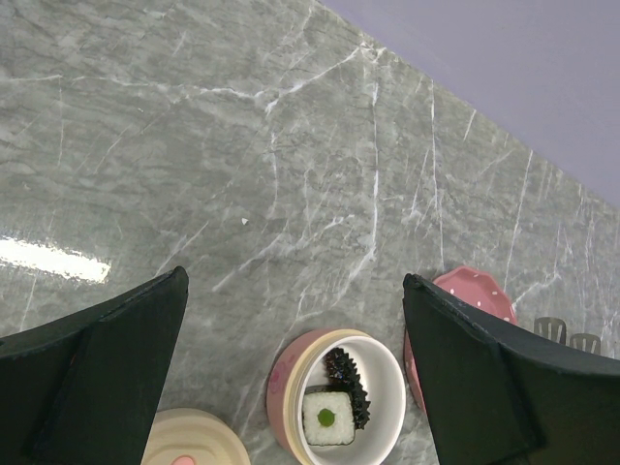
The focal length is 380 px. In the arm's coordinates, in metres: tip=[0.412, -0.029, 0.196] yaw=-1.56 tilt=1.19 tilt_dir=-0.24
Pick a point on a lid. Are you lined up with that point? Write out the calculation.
Lid: pixel (188, 436)
Where the gripper would land if lowered straight down: (179, 301)
Gap right in the picture ~ 0.010 m
Gap up in the picture ~ -0.096 m
Picture right, in the arm's axes = (cos(yaw), sin(yaw)) = (cos(-1.56), sin(-1.56)) = (0.011, -1.000)
Picture up, in the arm's axes = (-sin(yaw), cos(yaw)) = (1.000, 0.011)
Move = gap right * picture right + gap up * picture up = 0.010 * (0.011, -1.000) + (-0.096) * (1.000, 0.011) = (-0.096, -0.011) m
Target = tip + move = (0.412, -0.029) + (-0.096, -0.011) = (0.316, -0.040) m
Length of the move = sqrt((-0.096)**2 + (-0.011)**2) = 0.097 m
Lined up (within 0.02 m)? 0.097 >= 0.02, so no
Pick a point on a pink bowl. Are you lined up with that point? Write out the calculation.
Pink bowl: pixel (475, 286)
Where the gripper would land if lowered straight down: (179, 301)
Gap right in the picture ~ 0.353 m
Gap up in the picture ~ 0.034 m
Picture right, in the arm's axes = (cos(yaw), sin(yaw)) = (cos(-1.56), sin(-1.56)) = (0.011, -1.000)
Picture up, in the arm's axes = (-sin(yaw), cos(yaw)) = (1.000, 0.011)
Move = gap right * picture right + gap up * picture up = 0.353 * (0.011, -1.000) + 0.034 * (1.000, 0.011) = (0.038, -0.353) m
Target = tip + move = (0.412, -0.029) + (0.038, -0.353) = (0.450, -0.382) m
Length of the move = sqrt(0.038**2 + (-0.353)**2) = 0.355 m
Lined up (within 0.02 m)? 0.355 >= 0.02, so no
